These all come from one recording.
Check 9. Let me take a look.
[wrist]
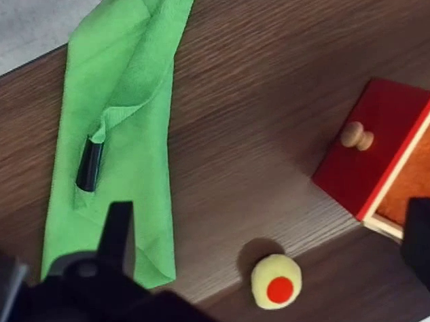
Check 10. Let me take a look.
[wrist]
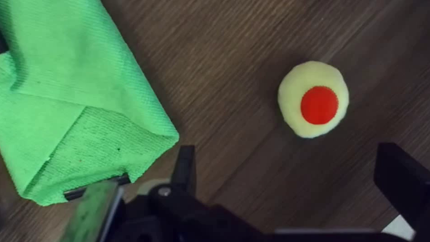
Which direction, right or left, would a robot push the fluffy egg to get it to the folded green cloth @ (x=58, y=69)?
left
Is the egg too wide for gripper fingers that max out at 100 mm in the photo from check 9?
no
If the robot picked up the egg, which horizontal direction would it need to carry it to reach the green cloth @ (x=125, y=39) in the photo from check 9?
left
